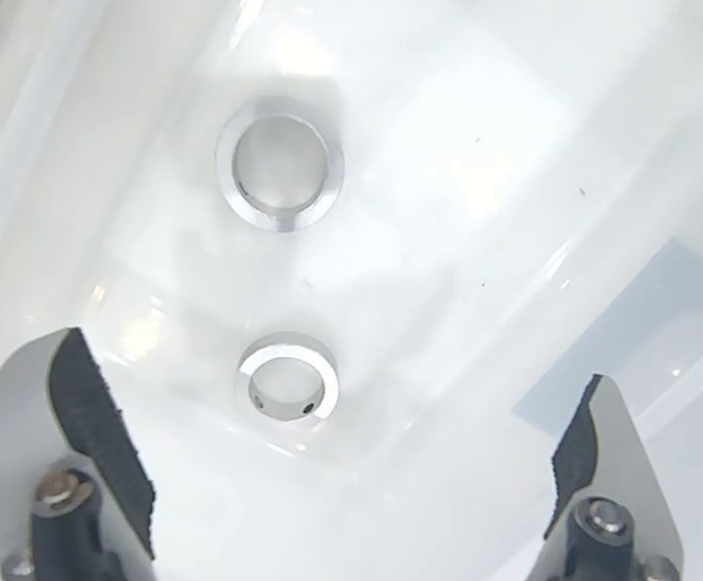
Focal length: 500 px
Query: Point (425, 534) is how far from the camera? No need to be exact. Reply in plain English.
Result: 28 cm.
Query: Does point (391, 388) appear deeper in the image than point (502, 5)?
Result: Yes
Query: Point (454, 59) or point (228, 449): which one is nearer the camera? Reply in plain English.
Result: Pretty sure it's point (454, 59).
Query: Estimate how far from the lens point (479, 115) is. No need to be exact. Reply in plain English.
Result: Maybe 21 cm.
